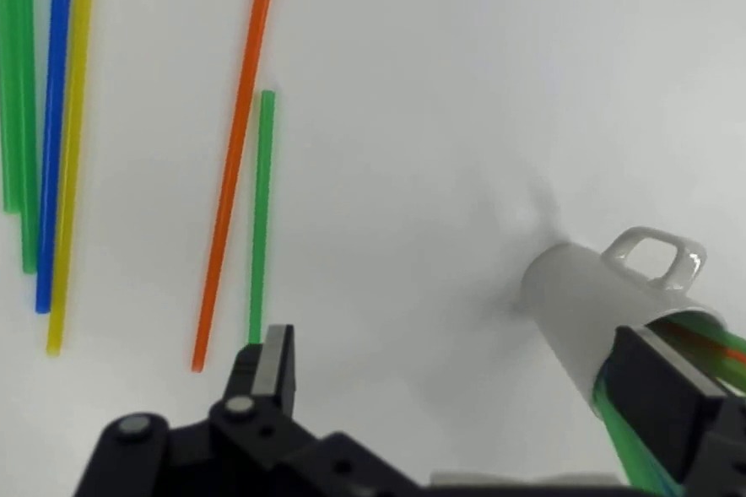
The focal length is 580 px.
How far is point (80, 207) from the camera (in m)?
0.322
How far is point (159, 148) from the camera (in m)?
0.317
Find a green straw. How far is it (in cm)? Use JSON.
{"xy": [261, 218], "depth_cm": 34.9}
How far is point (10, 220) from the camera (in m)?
0.318
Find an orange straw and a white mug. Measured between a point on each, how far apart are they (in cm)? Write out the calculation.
Orange straw: pixel (233, 158), depth ~ 32.7 cm
White mug: pixel (584, 296), depth ~ 35.1 cm
Difference across the image ~ 22.4 cm
Depth difference = 35.1 - 32.7 = 2.4 cm
Total distance = sqrt(difference across the image**2 + depth difference**2) = sqrt(22.4**2 + 2.4**2) = 22.5 cm
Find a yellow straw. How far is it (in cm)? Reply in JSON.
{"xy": [71, 166], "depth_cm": 31.0}
